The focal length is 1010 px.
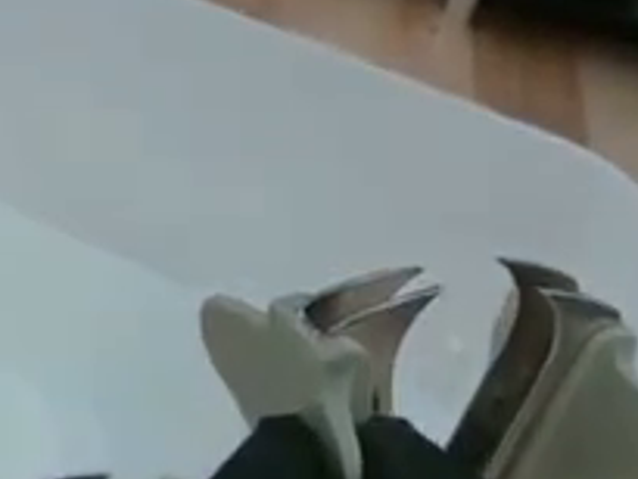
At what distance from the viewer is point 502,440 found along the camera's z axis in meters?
0.13

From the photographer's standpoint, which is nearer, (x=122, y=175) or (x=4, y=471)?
(x=4, y=471)

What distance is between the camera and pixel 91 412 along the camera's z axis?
0.23 metres

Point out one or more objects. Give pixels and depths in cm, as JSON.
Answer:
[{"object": "stapler remover", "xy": [567, 387], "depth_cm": 12.4}]

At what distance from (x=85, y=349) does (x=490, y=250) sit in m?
0.10

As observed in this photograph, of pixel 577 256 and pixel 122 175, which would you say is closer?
pixel 577 256

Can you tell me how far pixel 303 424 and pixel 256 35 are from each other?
13.7 cm

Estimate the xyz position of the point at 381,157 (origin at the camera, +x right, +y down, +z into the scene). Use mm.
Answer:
(13, -18, 229)

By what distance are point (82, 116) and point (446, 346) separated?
0.10m

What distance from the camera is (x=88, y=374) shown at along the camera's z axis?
0.24m

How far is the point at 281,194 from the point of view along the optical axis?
0.794 feet

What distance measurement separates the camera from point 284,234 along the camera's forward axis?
0.811ft

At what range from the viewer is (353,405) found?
107mm

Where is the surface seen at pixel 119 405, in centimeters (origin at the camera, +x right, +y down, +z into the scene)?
(-4.7, 3.9, 23.3)

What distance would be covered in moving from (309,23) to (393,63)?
0.04 meters

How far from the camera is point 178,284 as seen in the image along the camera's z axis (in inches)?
10.33

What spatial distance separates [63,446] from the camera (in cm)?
22.1
